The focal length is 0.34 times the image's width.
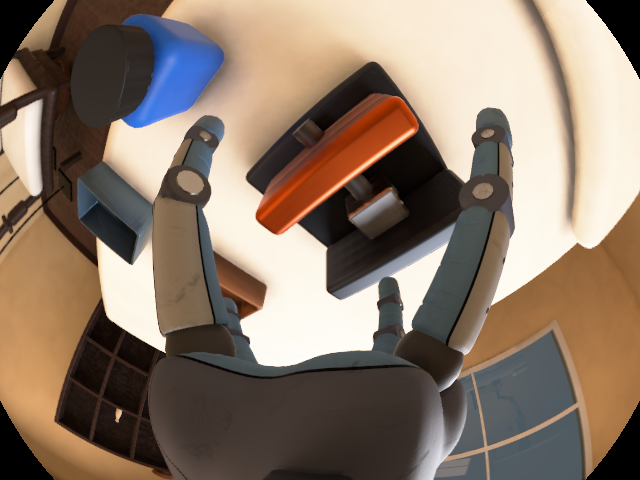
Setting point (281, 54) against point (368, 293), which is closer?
point (281, 54)

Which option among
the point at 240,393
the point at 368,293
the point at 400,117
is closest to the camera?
the point at 240,393

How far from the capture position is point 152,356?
1.53m

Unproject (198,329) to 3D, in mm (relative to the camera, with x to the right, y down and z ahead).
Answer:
(-28, 21, 41)

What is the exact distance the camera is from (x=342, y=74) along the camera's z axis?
16.6cm

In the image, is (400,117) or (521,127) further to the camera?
(521,127)

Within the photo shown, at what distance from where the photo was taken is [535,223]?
0.873ft

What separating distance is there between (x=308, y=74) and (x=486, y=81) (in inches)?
7.99

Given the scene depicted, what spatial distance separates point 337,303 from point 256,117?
0.35 m

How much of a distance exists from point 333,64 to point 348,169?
0.13 m

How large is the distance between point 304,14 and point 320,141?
0.464ft

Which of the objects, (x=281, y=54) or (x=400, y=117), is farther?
(x=281, y=54)

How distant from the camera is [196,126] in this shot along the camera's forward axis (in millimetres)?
77

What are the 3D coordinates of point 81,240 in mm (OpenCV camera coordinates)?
(-2825, 6, 1418)

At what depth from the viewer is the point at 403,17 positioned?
117 millimetres

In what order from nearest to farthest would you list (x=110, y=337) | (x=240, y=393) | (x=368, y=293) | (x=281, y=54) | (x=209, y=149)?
(x=240, y=393) < (x=209, y=149) < (x=281, y=54) < (x=368, y=293) < (x=110, y=337)

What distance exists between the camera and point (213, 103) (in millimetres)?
181

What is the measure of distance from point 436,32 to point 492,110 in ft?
0.55

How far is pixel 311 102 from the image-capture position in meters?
0.19

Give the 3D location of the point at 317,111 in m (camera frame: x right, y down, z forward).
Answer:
(-0.002, -0.114, 0.168)

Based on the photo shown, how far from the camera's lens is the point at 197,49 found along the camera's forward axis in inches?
3.84

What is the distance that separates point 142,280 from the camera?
404mm

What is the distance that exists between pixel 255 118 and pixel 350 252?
0.581 feet
